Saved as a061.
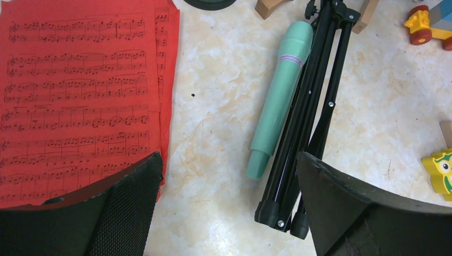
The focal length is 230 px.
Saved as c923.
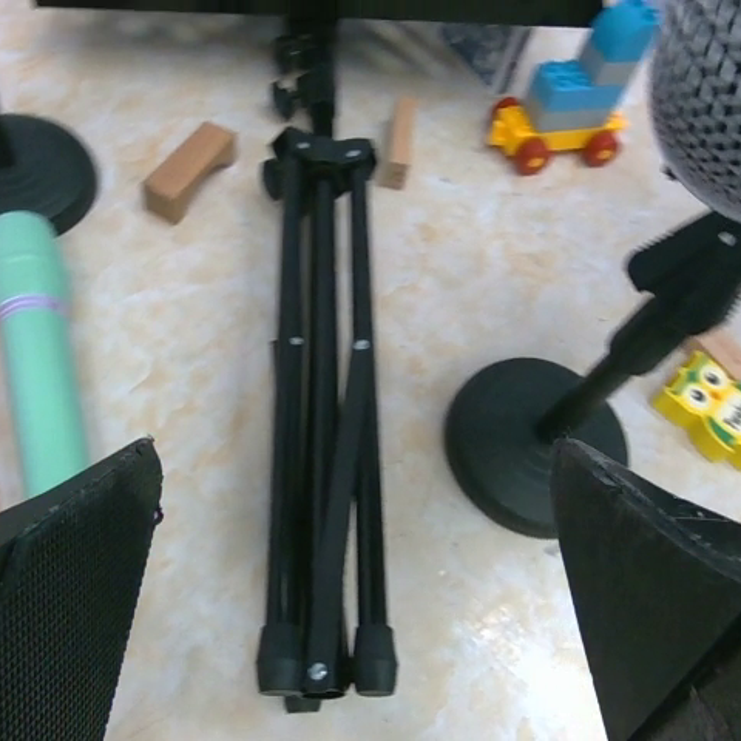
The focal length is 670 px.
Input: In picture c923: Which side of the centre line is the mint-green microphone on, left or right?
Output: left
